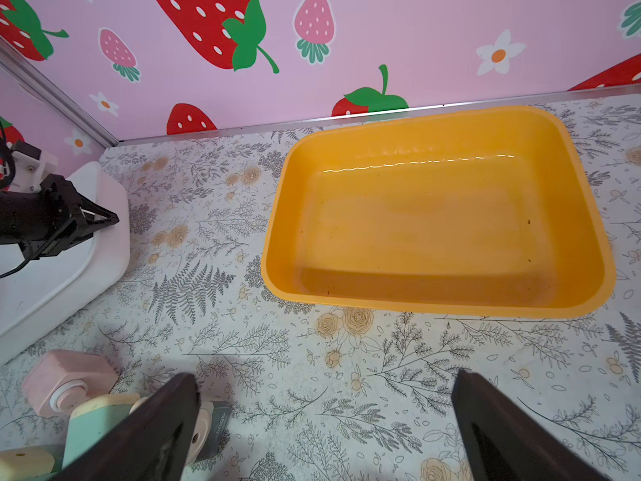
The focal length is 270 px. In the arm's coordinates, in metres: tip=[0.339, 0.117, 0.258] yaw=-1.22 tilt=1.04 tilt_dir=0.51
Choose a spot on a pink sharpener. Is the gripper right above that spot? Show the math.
Pink sharpener: at (69, 376)
Spot straight below the gripper: (385, 410)
Gap right in the picture: about -0.388 m
Gap up in the picture: about 0.032 m
Picture right, in the arm's axes = (cos(yaw), sin(yaw)) = (cos(-1.22), sin(-1.22)) = (0.344, -0.939)
Picture up, in the arm's axes = (-sin(yaw), cos(yaw)) = (0.939, 0.344)
Move = gap right * picture right + gap up * picture up = -0.388 * (0.344, -0.939) + 0.032 * (0.939, 0.344) = (-0.103, 0.375) m
New position = tip + move = (0.339, 0.117) + (-0.103, 0.375) = (0.236, 0.492) m
Distance to move = sqrt((-0.103)^2 + 0.375^2) = 0.389 m
Lined up (within 0.02 m)? 0.389 >= 0.02, so no
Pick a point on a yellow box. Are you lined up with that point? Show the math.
Yellow box: at (432, 214)
Spot straight below the gripper: (385, 410)
Gap right in the picture: about 0.091 m
Gap up in the picture: about 0.222 m
Picture right, in the arm's axes = (cos(yaw), sin(yaw)) = (cos(-1.22), sin(-1.22)) = (0.344, -0.939)
Picture up, in the arm's axes = (-sin(yaw), cos(yaw)) = (0.939, 0.344)
Move = gap right * picture right + gap up * picture up = 0.091 * (0.344, -0.939) + 0.222 * (0.939, 0.344) = (0.240, -0.009) m
New position = tip + move = (0.339, 0.117) + (0.240, -0.009) = (0.579, 0.108) m
Distance to move = sqrt(0.240^2 + (-0.009)^2) = 0.240 m
Lined up (within 0.02 m)? 0.240 >= 0.02, so no
